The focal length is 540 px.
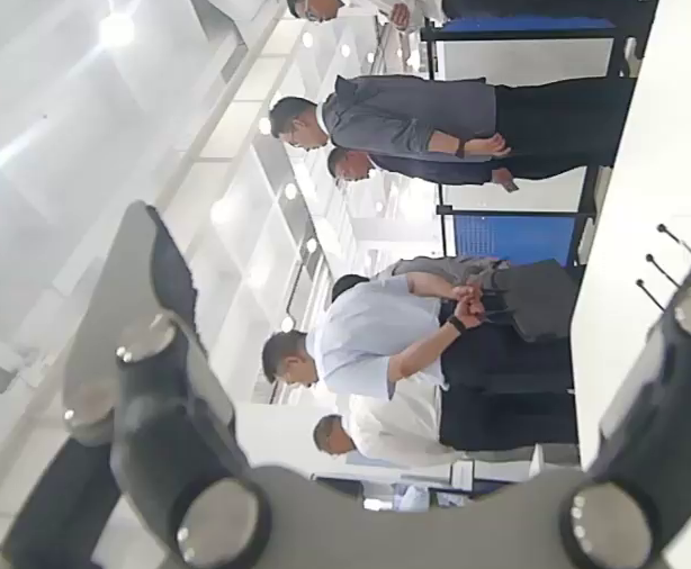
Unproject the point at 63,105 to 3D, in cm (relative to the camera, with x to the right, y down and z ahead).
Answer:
(-165.4, -110.5, 320.9)

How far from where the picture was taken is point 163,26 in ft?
11.777

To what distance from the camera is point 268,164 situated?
191.65 inches

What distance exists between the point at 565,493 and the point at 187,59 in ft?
14.343

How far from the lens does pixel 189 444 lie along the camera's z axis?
0.078m

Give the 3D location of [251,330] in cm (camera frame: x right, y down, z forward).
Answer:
(-77.1, 35.4, 506.1)

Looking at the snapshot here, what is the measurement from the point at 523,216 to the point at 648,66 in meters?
2.527

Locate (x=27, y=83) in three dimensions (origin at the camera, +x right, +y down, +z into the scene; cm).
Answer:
(-173.0, -113.9, 297.1)

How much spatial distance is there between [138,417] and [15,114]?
139.04 inches

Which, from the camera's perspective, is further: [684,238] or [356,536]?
[684,238]

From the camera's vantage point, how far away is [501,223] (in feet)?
9.519

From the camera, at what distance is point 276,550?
6.5 centimetres

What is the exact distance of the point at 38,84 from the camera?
303.1 centimetres

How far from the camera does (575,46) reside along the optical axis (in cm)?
222.2

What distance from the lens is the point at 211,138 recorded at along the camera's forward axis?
4339 millimetres

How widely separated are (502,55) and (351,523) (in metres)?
2.750

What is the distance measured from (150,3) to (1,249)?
5.890 feet

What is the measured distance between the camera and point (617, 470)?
6.3 centimetres

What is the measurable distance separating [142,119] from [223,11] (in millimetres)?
1149
